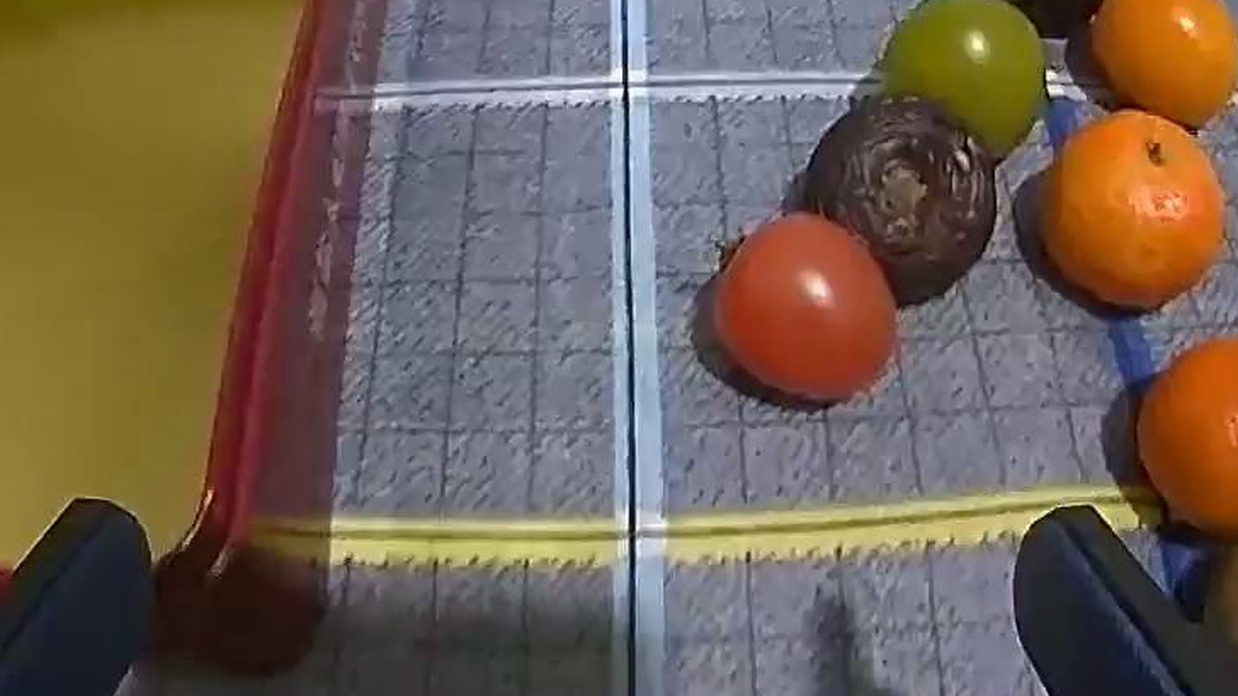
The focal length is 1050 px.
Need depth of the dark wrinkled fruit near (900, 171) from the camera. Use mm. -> I'd say 196 millimetres.
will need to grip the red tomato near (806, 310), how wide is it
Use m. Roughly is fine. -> I'd put it at 0.03 metres.
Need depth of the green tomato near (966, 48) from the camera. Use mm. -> 205 millimetres or so.
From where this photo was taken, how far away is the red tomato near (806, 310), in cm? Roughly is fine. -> 18 centimetres.
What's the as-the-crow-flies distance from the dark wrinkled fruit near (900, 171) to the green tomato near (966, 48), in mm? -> My estimate is 33 millimetres.
